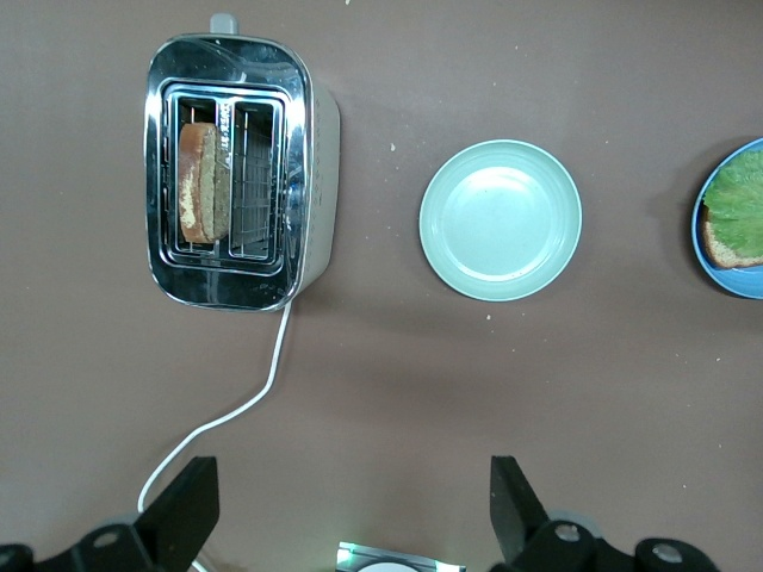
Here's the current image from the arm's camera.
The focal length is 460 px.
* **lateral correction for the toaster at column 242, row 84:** left
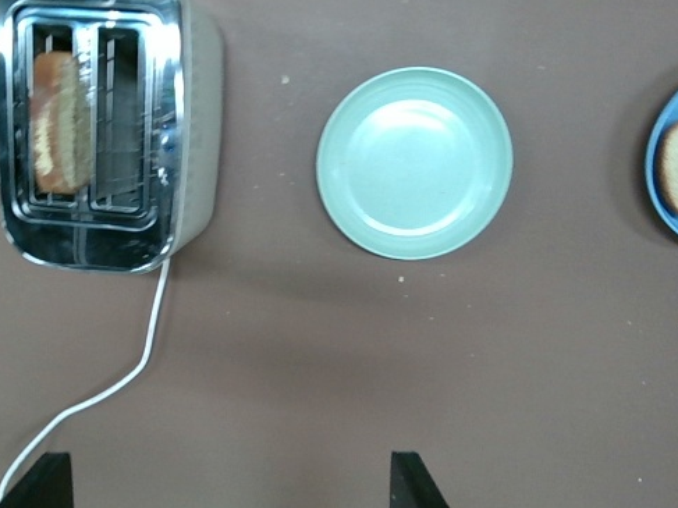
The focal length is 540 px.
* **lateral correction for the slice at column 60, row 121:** left
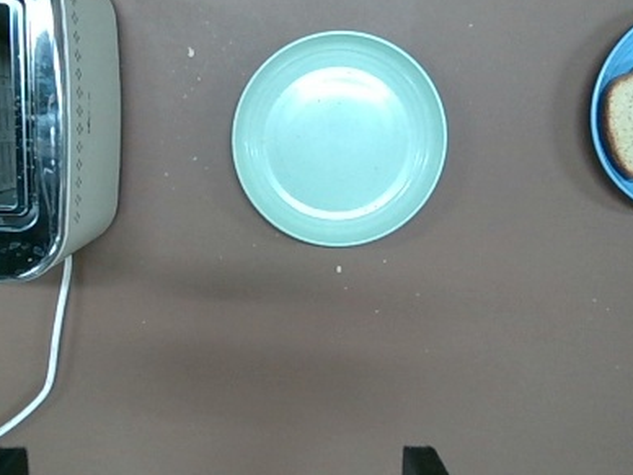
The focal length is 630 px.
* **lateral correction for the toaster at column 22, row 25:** left
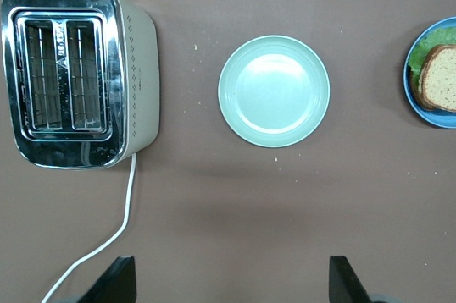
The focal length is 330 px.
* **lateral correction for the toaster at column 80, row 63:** left
